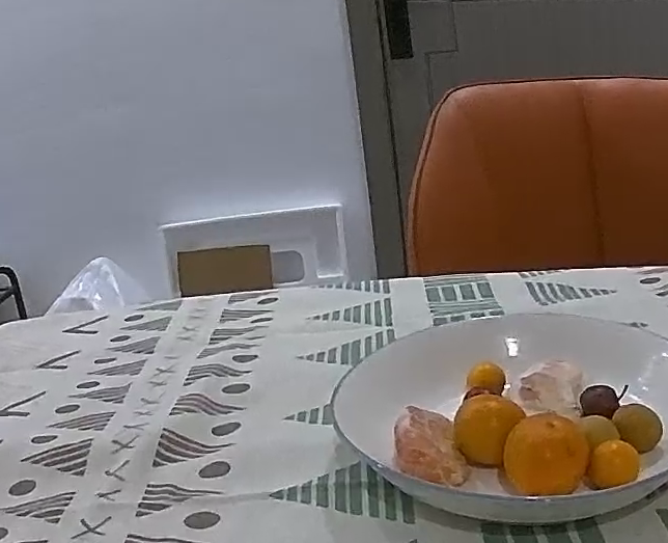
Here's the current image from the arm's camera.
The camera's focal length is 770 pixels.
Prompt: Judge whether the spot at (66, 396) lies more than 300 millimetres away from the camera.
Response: yes

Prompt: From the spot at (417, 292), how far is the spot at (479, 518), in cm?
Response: approximately 35.0 centimetres

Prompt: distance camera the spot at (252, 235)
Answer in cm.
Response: approximately 193.3 centimetres

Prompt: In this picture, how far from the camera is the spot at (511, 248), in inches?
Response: approximately 34.5 inches

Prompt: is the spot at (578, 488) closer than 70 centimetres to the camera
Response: yes

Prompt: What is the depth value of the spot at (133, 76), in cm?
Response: approximately 188.1 centimetres

